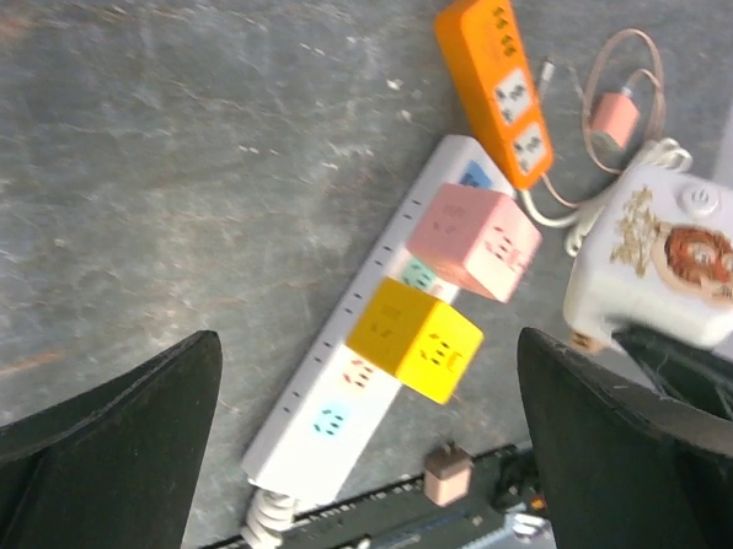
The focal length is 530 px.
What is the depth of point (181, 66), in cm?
29.4
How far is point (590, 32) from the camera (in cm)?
50.2
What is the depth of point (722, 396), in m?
0.182
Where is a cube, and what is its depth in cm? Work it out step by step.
Location: (475, 237)
Opposite edges: (427, 210), (527, 266)
Size in pixels = sqrt((527 - 427)**2 + (266 - 210)**2) = 115 px
True size ~ 8.2 cm
Depth = focal length * true size / size in pixels = 530 * 8.2 / 115 = 37.8 cm
